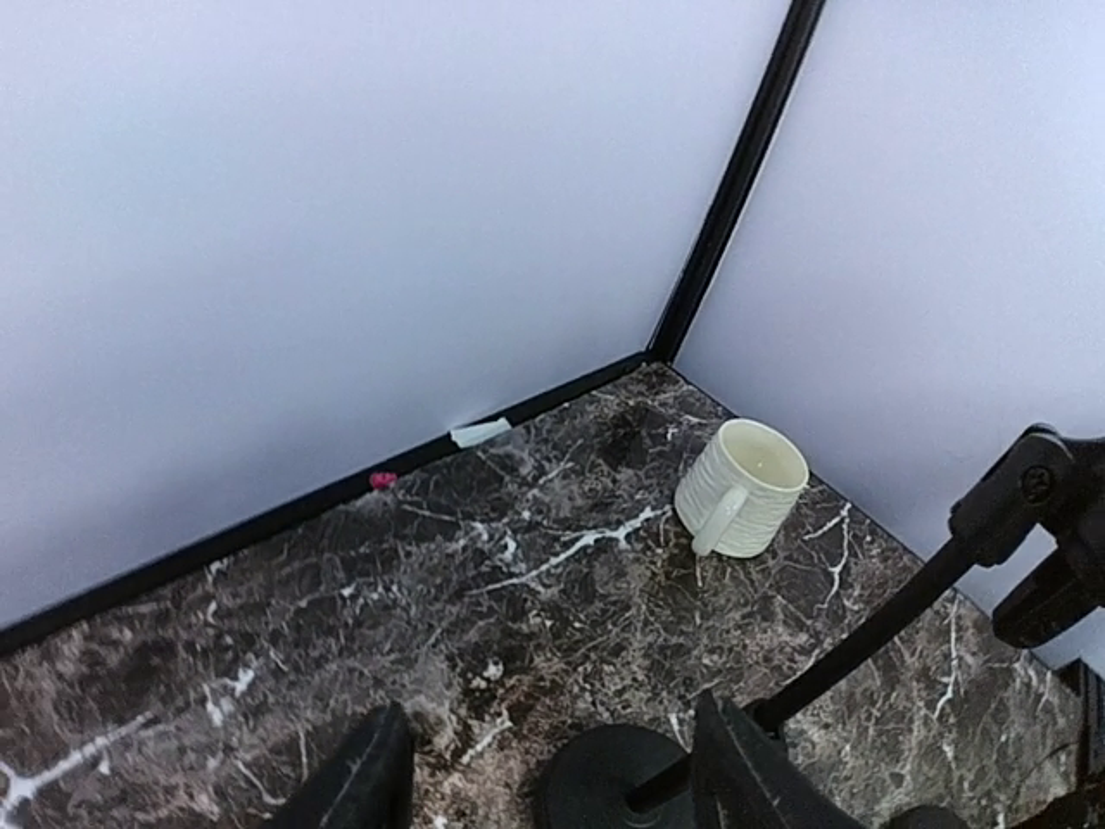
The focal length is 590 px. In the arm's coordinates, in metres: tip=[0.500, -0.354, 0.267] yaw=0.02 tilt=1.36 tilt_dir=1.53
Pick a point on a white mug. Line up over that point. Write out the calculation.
White mug: pixel (738, 493)
Spot straight below the gripper: below the image
Gap right in the image ≈ 0.205 m
Gap up in the image ≈ 0.283 m
Image right, in the arm's axes = (cos(yaw), sin(yaw)) = (cos(0.02), sin(0.02)) = (1.000, 0.020)
Image up, in the arm's axes = (-sin(yaw), cos(yaw)) = (-0.020, 1.000)
Move = gap right × image right + gap up × image up = 0.205 × (1.000, 0.020) + 0.283 × (-0.020, 1.000) = (0.199, 0.287) m
Goal = tip + move = (0.500, -0.354) + (0.199, 0.287) = (0.699, -0.067) m
Length of the move = √(0.199² + 0.287²) = 0.349 m
Already lined up (within 0.02 m)? 0.349 ≥ 0.02, so no
